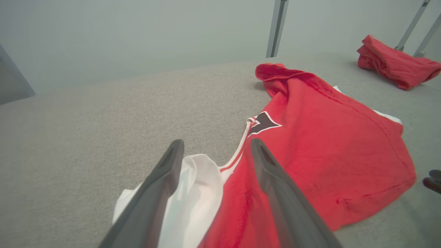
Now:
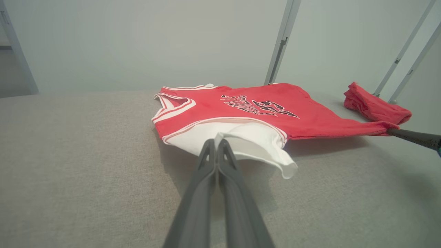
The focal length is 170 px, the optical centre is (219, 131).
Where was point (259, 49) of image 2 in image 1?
[256, 10]
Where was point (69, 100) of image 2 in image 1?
[48, 103]
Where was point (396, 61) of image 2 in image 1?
[424, 4]
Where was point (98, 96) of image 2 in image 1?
[78, 93]
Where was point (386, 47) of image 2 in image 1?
out of view
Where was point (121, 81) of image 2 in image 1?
[113, 71]
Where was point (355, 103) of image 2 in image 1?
[370, 61]
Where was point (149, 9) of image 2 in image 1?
out of view
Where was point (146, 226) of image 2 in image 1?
hidden
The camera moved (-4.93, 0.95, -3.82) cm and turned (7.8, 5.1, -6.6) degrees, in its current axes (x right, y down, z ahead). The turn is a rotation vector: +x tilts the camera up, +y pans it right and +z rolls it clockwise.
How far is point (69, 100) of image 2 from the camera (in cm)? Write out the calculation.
Same point in image 1: (48, 103)
Lens distortion: too large to triangulate
Depth by eye ≈ 32.4 cm
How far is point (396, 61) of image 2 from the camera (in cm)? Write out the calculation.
Same point in image 1: (424, 4)
Lens distortion: too large to triangulate
Depth by eye ≈ 109.6 cm
